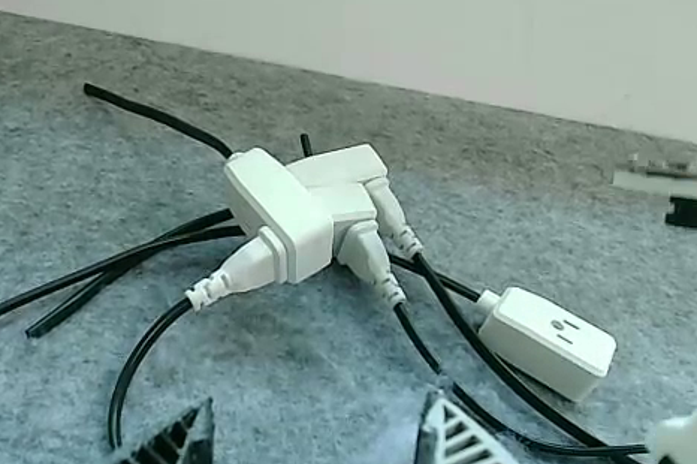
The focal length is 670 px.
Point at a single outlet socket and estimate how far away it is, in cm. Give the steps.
Position in the image: (546, 340)
Edge pixels: (520, 372), (559, 307)
Size in the image = √((559 − 520)² + (372 − 307)²) = 76 px
True size ≈ 3.1 cm
Depth = focal length × true size / size in the image = 670 × 3.1 / 76 = 27.3 cm
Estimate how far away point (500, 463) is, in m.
0.106
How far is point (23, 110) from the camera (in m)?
0.329
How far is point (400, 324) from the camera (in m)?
0.280
